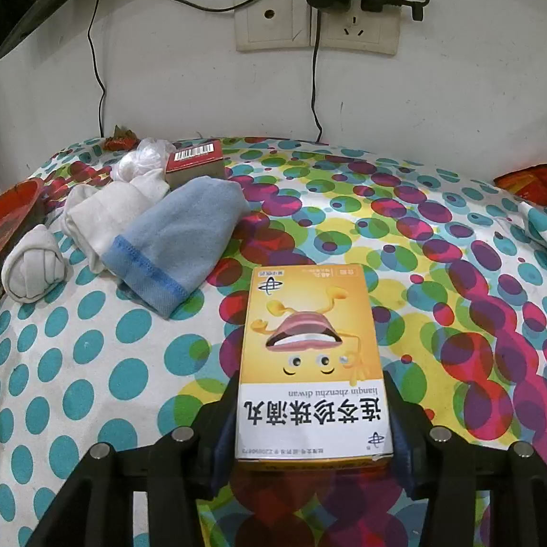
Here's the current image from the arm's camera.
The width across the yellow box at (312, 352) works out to 2.0 in.
